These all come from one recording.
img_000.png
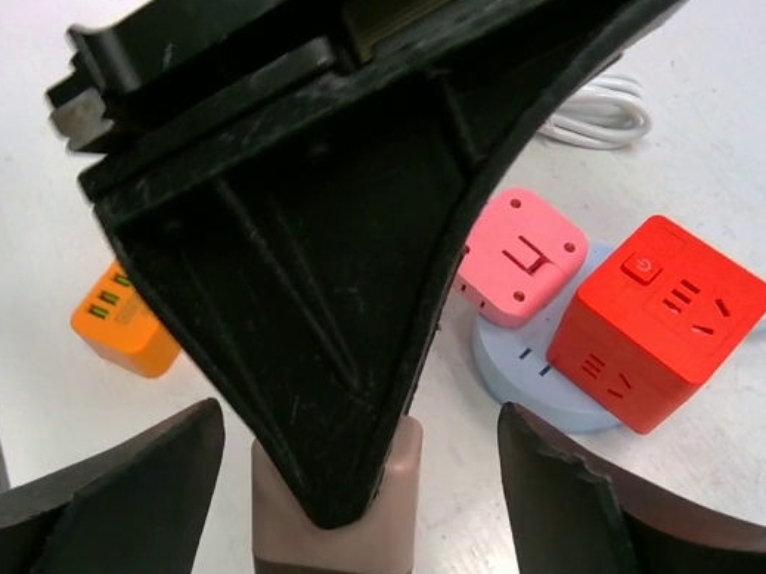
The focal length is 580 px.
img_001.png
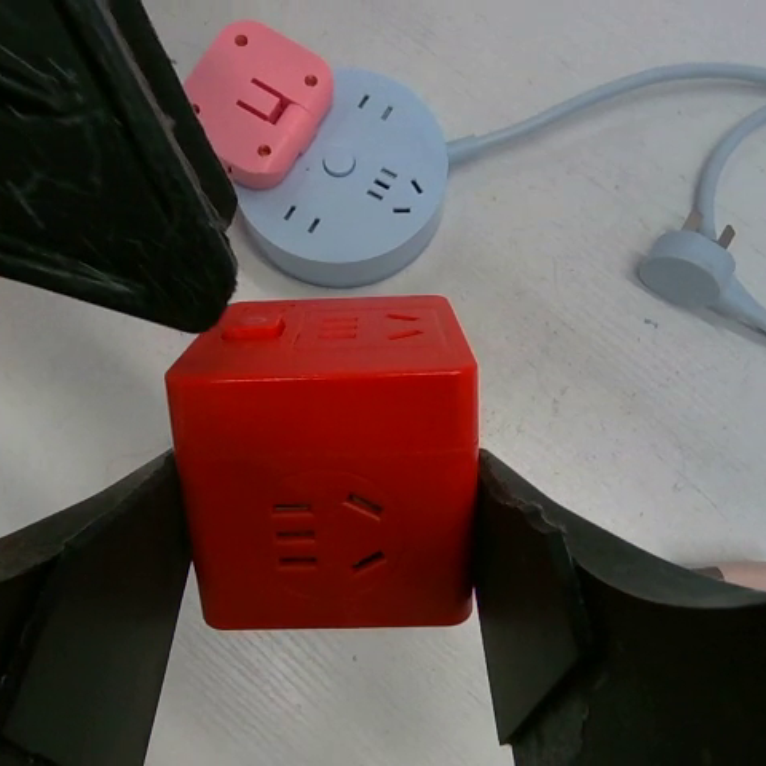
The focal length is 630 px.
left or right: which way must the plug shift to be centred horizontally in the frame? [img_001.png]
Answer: Left
